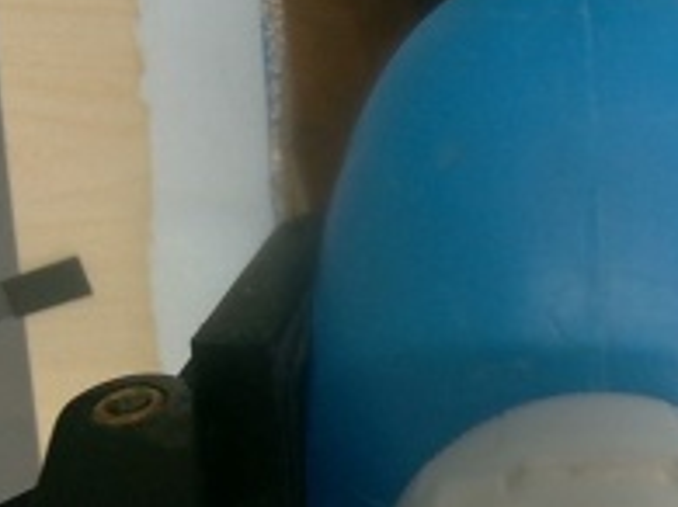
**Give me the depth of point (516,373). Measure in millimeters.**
65

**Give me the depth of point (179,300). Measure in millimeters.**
383

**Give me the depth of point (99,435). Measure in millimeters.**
71

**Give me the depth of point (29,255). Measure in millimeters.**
411

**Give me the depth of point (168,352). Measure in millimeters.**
393

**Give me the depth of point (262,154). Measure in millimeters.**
351

